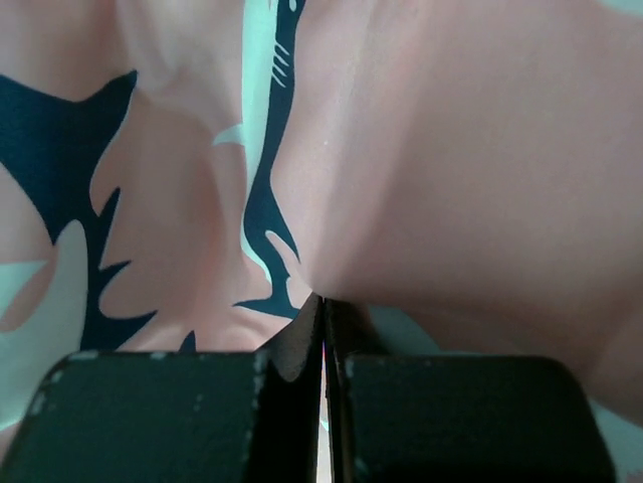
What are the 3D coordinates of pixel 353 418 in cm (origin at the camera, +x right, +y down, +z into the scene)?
(0.3, 1.5, 3.2)

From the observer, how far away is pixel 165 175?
0.170 meters

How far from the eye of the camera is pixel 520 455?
0.030 meters

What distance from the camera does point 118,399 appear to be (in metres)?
0.032

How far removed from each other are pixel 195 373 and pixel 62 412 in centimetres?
1.0

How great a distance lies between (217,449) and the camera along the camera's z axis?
0.100 feet

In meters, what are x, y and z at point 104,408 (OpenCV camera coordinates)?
(-0.017, 0.015, 0.032)

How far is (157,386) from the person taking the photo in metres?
0.034

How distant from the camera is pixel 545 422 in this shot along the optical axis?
0.104 ft

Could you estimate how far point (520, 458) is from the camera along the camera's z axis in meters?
0.030

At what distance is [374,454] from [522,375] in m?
0.015

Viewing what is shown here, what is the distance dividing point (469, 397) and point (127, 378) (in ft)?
0.097

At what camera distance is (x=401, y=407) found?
32 mm

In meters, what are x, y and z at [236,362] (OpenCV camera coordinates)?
(-0.007, 0.012, 0.035)

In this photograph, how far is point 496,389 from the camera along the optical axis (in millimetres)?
33

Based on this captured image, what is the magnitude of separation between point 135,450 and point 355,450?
17 millimetres
